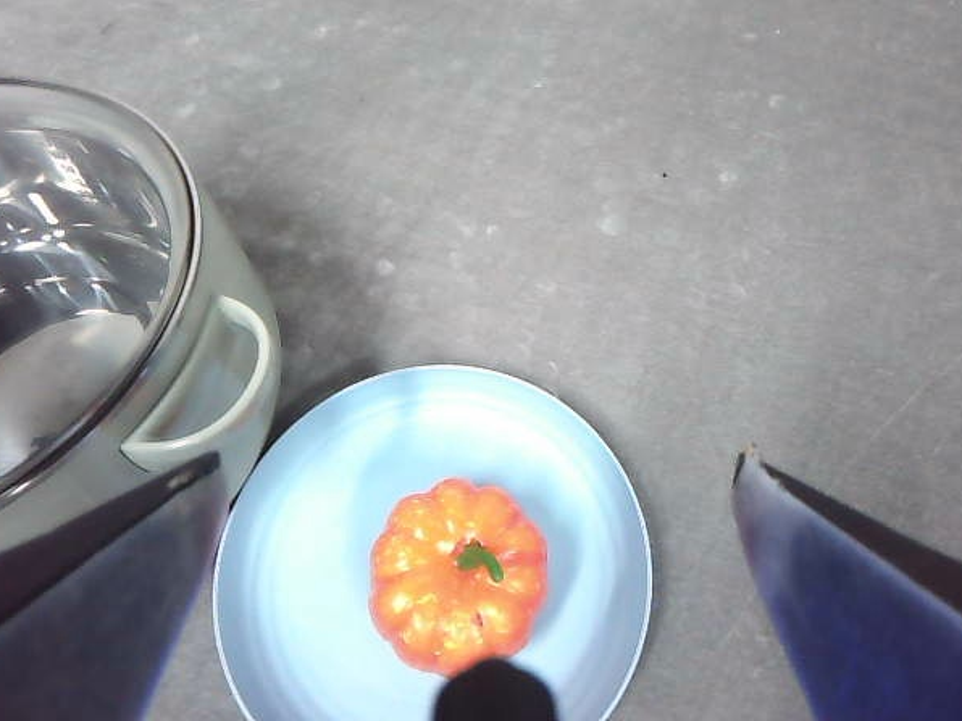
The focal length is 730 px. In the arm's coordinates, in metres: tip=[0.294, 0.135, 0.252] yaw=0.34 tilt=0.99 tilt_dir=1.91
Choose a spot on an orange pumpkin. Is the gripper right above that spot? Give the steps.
Orange pumpkin: pixel (460, 558)
Spot straight below the gripper: (479, 692)
Gap right in the picture ≈ -0.008 m
Gap up in the picture ≈ 0.040 m
Picture right, in the arm's axes = (cos(yaw), sin(yaw)) = (cos(0.34), sin(0.34)) = (0.943, 0.333)
Picture up, in the arm's axes = (-sin(yaw), cos(yaw)) = (-0.333, 0.943)
Move = gap right * picture right + gap up * picture up = -0.008 * (0.943, 0.333) + 0.040 * (-0.333, 0.943) = (-0.021, 0.035) m
Goal = tip + move = (0.294, 0.135) + (-0.021, 0.035) = (0.273, 0.170) m
Distance to move = sqrt((-0.021)^2 + 0.035^2) = 0.041 m
Lined up (within 0.02 m)? 0.041 >= 0.02, so no
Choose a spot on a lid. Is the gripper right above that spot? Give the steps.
Lid: pixel (73, 220)
Spot straight below the gripper: (479, 692)
Gap right in the picture ≈ -0.220 m
Gap up in the picture ≈ 0.220 m
Picture right, in the arm's axes = (cos(yaw), sin(yaw)) = (cos(0.34), sin(0.34)) = (0.943, 0.333)
Picture up, in the arm's axes = (-sin(yaw), cos(yaw)) = (-0.333, 0.943)
Move = gap right * picture right + gap up * picture up = -0.220 * (0.943, 0.333) + 0.220 * (-0.333, 0.943) = (-0.281, 0.134) m
Goal = tip + move = (0.294, 0.135) + (-0.281, 0.134) = (0.013, 0.269) m
Distance to move = sqrt((-0.281)^2 + 0.134^2) = 0.311 m
Lined up (within 0.02 m)? 0.311 >= 0.02, so no
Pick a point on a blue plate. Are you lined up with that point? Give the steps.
Blue plate: pixel (302, 649)
Spot straight below the gripper: (479, 692)
Gap right in the picture ≈ -0.082 m
Gap up in the picture ≈ 0.018 m
Picture right, in the arm's axes = (cos(yaw), sin(yaw)) = (cos(0.34), sin(0.34)) = (0.943, 0.333)
Picture up, in the arm's axes = (-sin(yaw), cos(yaw)) = (-0.333, 0.943)
Move = gap right * picture right + gap up * picture up = -0.082 * (0.943, 0.333) + 0.018 * (-0.333, 0.943) = (-0.083, -0.010) m
Goal = tip + move = (0.294, 0.135) + (-0.083, -0.010) = (0.211, 0.125) m
Distance to move = sqrt((-0.083)^2 + (-0.010)^2) = 0.084 m
Lined up (within 0.02 m)? 0.084 >= 0.02, so no
